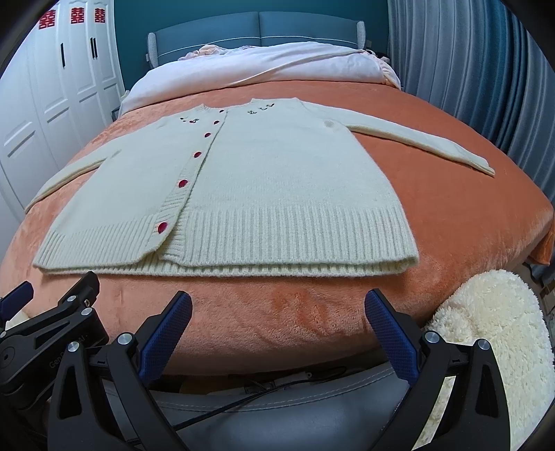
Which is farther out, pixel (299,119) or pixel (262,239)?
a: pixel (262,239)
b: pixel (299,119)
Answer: b
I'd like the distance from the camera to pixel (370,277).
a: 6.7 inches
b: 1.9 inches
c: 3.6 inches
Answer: a
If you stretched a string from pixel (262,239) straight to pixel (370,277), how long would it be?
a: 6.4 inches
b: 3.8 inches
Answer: b
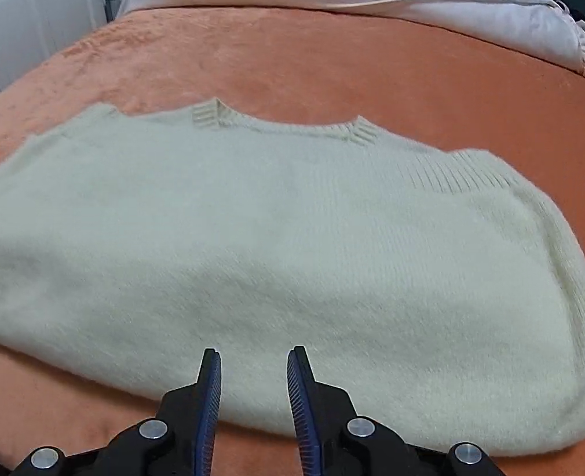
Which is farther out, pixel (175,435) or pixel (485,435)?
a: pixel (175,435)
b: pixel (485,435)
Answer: b
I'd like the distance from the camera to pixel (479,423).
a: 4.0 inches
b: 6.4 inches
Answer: b
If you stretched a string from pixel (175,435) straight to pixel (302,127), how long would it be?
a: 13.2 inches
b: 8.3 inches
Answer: a
